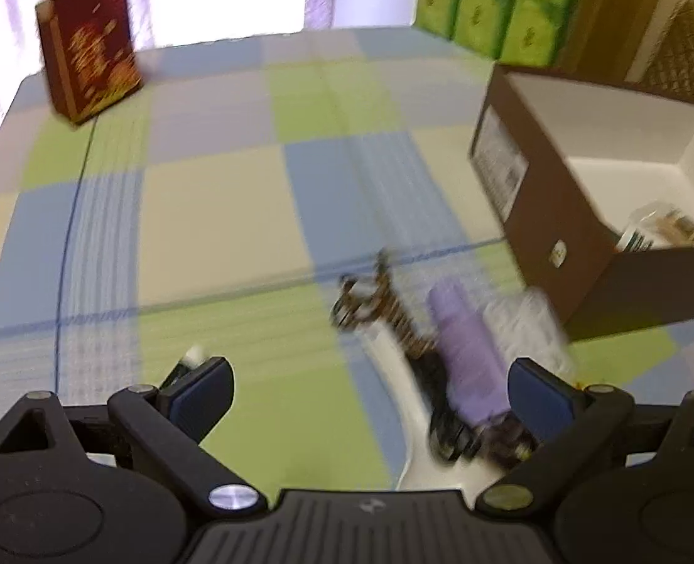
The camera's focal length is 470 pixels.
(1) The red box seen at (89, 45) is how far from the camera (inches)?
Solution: The camera is 16.1 inches from the red box seen at (89, 45).
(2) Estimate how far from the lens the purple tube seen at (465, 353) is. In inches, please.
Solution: I'd estimate 12.8 inches.
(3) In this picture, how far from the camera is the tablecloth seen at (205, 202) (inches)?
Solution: Looks like 16.6 inches.
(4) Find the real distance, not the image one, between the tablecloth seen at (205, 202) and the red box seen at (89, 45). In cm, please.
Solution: They're about 23.7 centimetres apart.
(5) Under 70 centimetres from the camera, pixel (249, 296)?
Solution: yes
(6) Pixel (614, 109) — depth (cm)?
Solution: Estimated at 45.3 centimetres.
